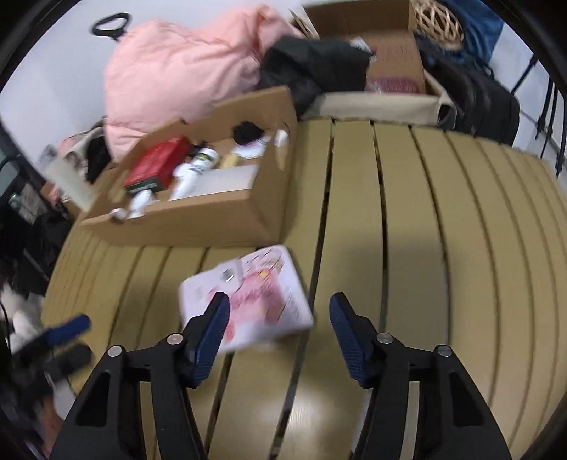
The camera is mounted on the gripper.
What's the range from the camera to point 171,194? 29.2 centimeters.
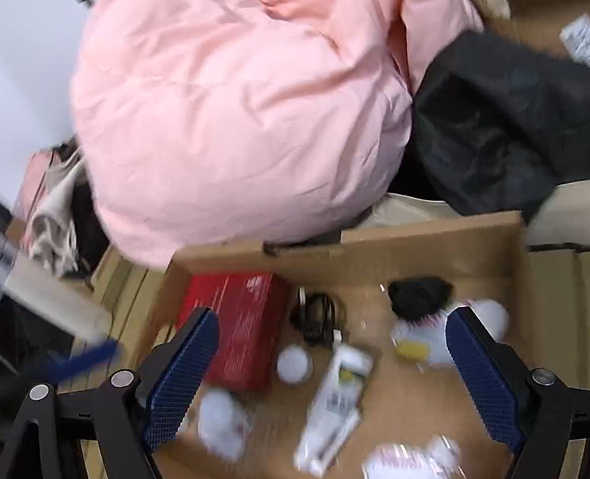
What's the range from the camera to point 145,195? 28.0 centimeters.
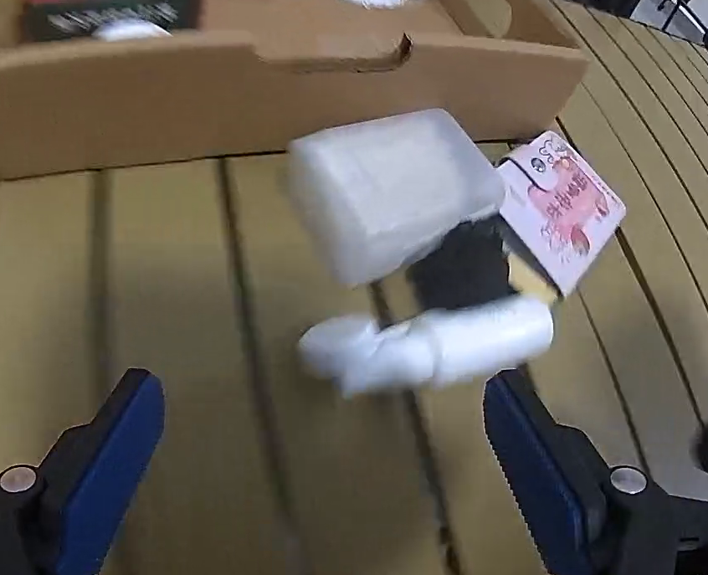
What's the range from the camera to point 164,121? 19.7 centimeters.
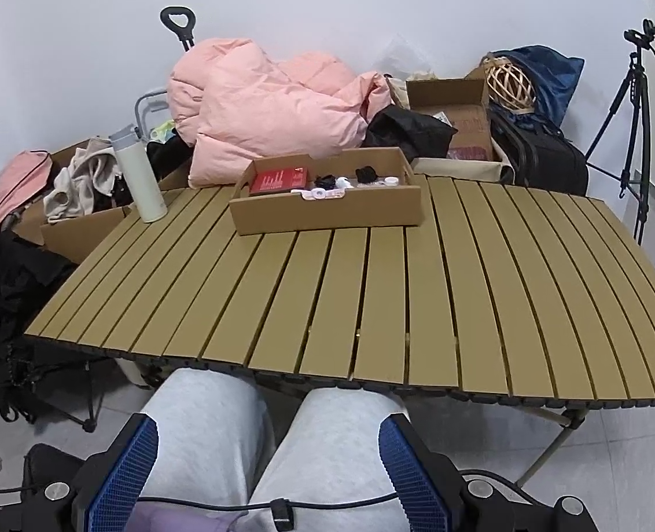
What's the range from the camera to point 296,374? 36.6 centimeters.
